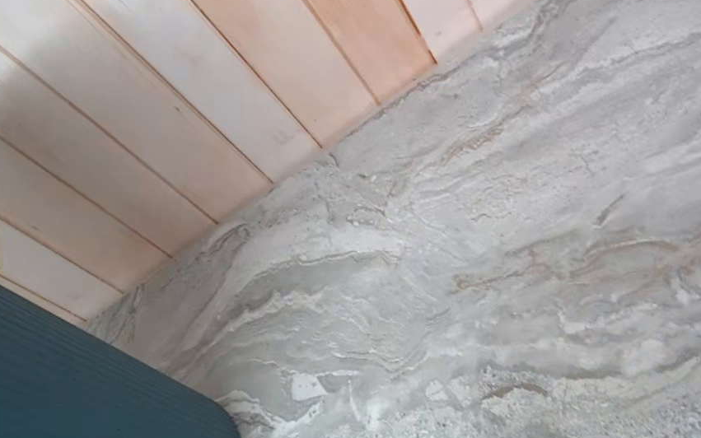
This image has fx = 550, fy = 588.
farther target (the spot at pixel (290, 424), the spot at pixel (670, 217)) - The spot at pixel (290, 424)
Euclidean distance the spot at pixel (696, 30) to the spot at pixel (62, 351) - 426mm
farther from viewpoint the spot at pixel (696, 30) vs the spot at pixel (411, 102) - The spot at pixel (411, 102)
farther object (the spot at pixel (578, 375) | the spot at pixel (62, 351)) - The spot at pixel (62, 351)
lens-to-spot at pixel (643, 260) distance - 290mm
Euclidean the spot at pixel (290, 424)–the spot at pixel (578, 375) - 208mm
